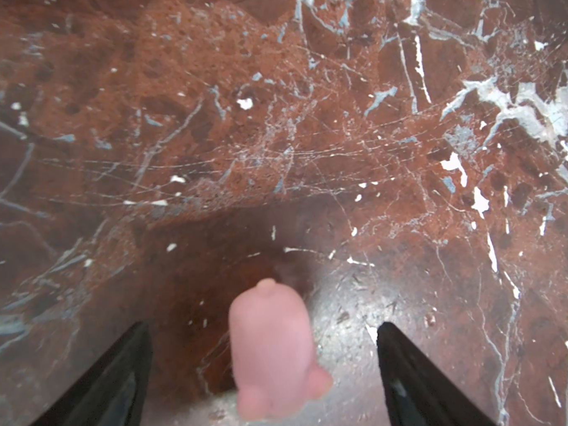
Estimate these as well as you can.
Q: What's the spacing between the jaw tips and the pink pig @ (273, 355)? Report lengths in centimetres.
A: about 0.5 centimetres
